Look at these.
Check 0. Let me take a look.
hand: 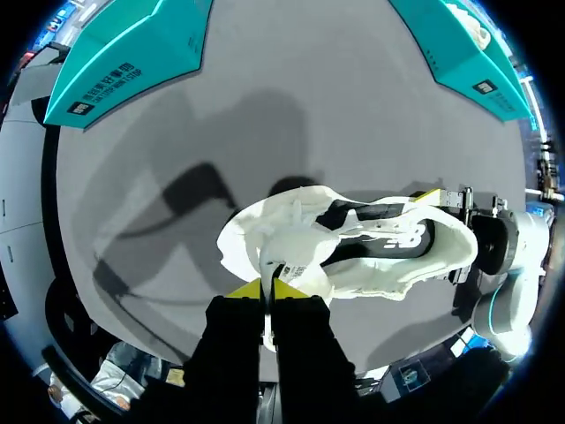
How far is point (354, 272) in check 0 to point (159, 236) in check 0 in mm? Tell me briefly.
Roughly 281 mm in a straight line.
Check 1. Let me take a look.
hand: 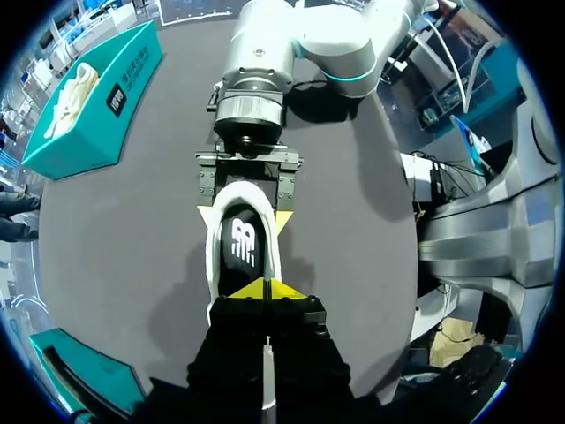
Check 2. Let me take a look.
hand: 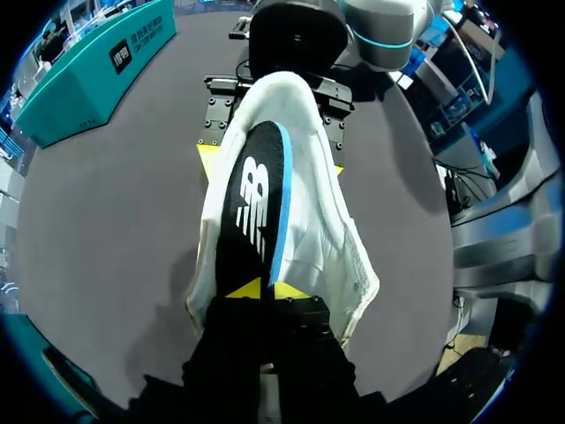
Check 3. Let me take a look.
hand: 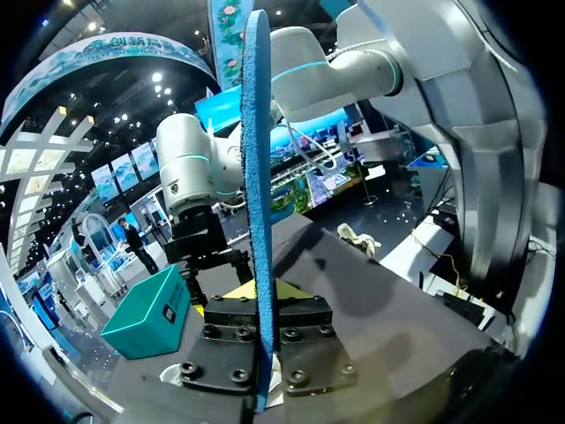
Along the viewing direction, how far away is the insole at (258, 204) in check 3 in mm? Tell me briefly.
Close to 63 mm.
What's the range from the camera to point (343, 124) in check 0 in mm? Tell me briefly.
212 mm or so.
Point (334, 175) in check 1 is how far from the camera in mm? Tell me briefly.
It's roughly 314 mm from the lens.
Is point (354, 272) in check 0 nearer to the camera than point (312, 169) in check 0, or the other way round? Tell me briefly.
Pretty sure it's point (354, 272) in check 0.
